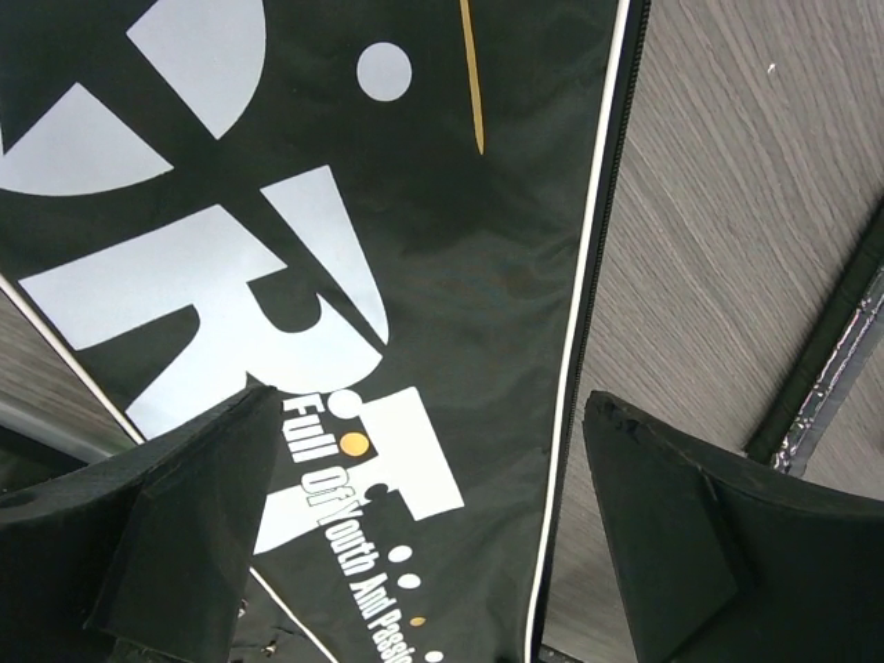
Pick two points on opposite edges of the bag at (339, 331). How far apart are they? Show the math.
True size ≈ 19.7 cm
Edges: (42, 331), (586, 331)
Apparent size = 586 - 42 = 544 px
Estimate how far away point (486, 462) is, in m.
0.248
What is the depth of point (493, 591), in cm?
30.5
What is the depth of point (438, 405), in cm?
22.5
